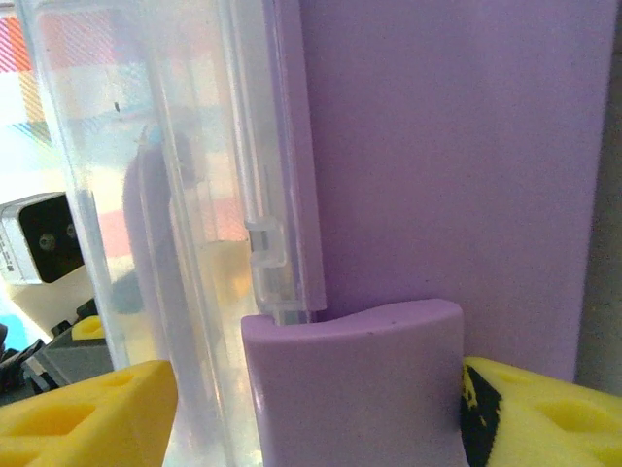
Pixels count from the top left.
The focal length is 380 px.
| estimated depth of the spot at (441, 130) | 7.8 cm |
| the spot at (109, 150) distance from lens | 8.9 cm |
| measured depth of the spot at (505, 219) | 8.4 cm |
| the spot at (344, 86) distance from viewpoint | 7.4 cm |
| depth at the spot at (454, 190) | 8.1 cm |
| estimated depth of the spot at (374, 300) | 8.4 cm |
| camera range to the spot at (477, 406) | 8.0 cm |
